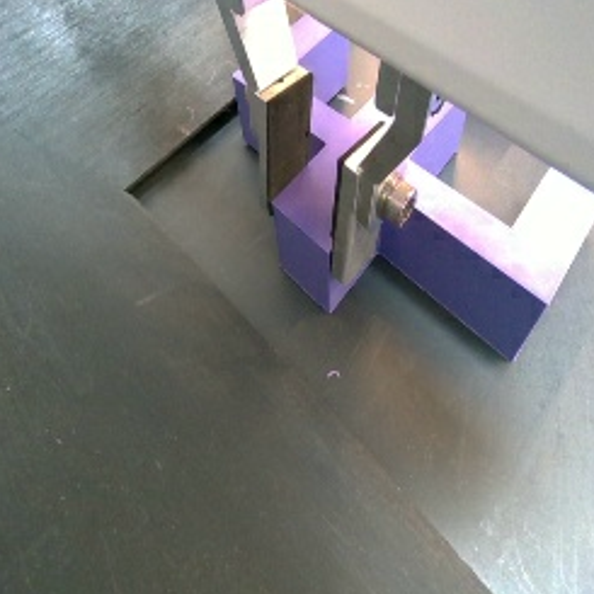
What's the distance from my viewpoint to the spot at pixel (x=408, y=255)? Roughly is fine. approx. 16 centimetres
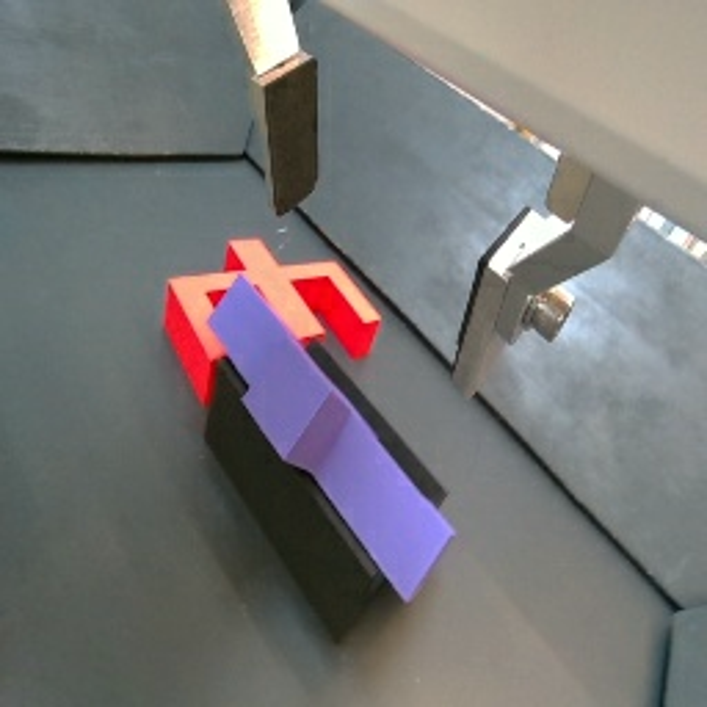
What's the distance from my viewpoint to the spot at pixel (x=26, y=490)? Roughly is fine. approx. 21 centimetres
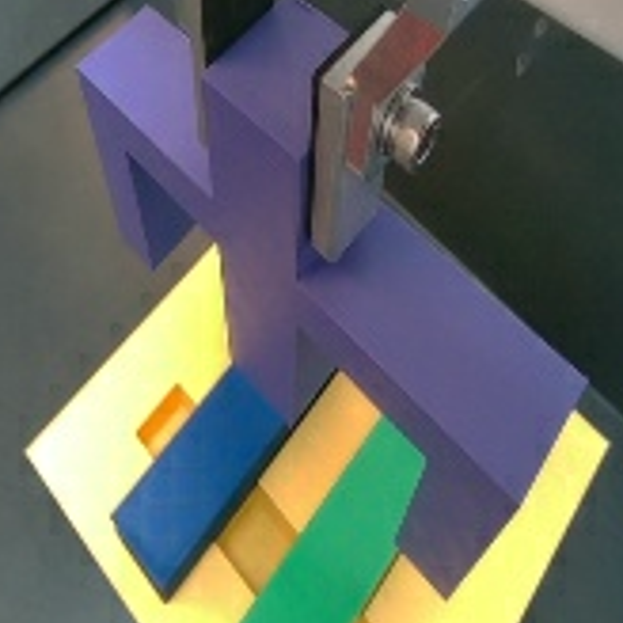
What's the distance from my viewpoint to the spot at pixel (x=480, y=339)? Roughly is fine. approx. 15 centimetres
